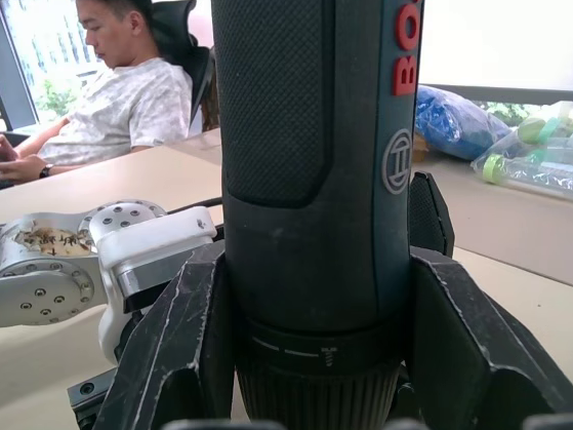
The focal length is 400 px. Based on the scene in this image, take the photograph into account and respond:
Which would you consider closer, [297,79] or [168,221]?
[297,79]

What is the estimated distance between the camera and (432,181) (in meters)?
0.182

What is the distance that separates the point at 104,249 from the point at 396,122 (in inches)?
5.55

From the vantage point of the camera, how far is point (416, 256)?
0.268 ft

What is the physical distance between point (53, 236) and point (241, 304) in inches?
8.58

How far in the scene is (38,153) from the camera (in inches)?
43.97

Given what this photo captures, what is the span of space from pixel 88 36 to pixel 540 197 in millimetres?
1118

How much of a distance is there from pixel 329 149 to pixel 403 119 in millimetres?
14

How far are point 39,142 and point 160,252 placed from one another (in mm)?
1274

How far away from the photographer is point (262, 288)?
73 mm

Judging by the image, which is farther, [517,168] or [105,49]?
[105,49]

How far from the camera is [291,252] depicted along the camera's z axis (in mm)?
68

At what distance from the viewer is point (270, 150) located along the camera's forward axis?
0.065 m

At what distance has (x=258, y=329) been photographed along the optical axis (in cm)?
7.7

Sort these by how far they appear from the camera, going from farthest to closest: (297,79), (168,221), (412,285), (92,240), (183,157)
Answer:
(183,157) > (92,240) > (168,221) > (412,285) > (297,79)

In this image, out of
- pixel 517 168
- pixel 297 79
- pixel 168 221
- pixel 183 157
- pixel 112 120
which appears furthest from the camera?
pixel 112 120

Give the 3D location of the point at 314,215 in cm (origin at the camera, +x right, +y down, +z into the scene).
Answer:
(0.4, 0.0, 6.6)

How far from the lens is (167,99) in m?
1.031

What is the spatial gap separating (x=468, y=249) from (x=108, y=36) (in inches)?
42.03

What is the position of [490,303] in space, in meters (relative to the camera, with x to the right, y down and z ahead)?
(0.034, 0.015, 0.066)

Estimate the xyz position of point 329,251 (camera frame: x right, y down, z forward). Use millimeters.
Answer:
(7, 6, 67)

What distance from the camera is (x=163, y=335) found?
0.062 meters
